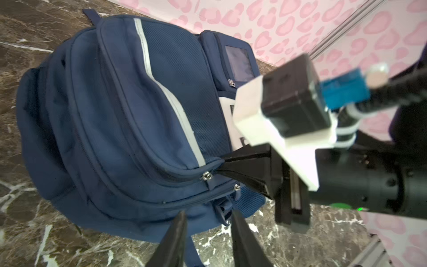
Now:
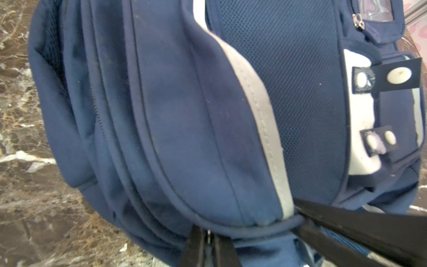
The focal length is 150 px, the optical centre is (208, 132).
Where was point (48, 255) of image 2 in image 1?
[95, 242]
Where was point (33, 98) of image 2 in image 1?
hidden
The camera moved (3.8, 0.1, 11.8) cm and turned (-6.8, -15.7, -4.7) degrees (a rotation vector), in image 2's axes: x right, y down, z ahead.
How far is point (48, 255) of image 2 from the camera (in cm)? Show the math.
Same point in image 1: (95, 242)
Lens distortion: small, but non-square pixels can throw off triangulation
Depth ≈ 12.7 cm
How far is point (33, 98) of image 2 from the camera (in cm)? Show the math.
Same point in image 1: hidden, so can't triangulate
Depth ≈ 15.4 cm
